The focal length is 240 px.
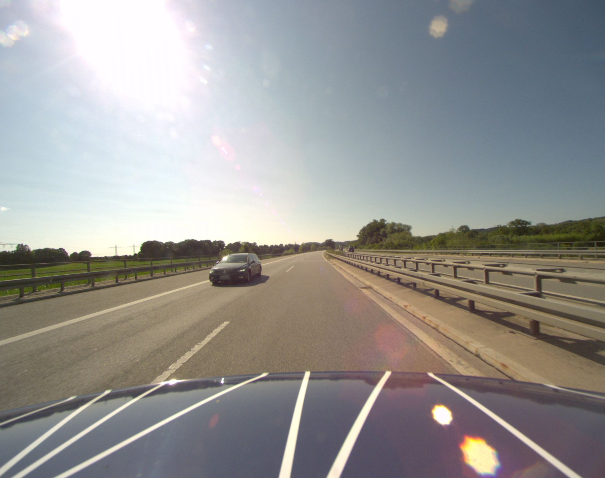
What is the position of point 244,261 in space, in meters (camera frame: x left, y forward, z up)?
(3.16, 13.15, -1.24)

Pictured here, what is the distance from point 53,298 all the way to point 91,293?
1249mm

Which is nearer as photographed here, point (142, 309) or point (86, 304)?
point (142, 309)

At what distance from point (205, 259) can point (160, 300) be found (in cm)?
1686

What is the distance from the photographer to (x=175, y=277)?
1605cm

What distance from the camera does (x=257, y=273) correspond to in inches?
540

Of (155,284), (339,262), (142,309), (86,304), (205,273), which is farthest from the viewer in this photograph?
(339,262)

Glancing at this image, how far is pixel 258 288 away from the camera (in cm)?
1052

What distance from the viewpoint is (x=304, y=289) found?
32.3 ft

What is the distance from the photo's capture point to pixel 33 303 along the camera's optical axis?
26.7 feet

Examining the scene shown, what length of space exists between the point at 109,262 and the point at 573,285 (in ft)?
57.9

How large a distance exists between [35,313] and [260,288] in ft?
22.5

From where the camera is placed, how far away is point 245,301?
7.80 metres

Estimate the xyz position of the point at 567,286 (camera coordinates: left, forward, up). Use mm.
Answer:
(-4354, 3774, -782)

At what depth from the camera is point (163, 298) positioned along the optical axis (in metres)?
9.13

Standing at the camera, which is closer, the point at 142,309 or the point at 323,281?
the point at 142,309

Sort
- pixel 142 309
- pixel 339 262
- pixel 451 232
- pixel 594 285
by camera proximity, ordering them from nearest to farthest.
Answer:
pixel 594 285, pixel 142 309, pixel 339 262, pixel 451 232

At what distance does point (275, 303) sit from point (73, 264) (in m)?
10.4

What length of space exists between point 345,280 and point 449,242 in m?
40.4

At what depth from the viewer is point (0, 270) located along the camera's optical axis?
8693 millimetres

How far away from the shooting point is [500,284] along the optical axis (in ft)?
25.2

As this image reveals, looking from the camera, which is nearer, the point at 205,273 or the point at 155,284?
the point at 155,284

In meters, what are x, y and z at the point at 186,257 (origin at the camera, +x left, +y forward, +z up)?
(10.12, 21.07, -1.65)
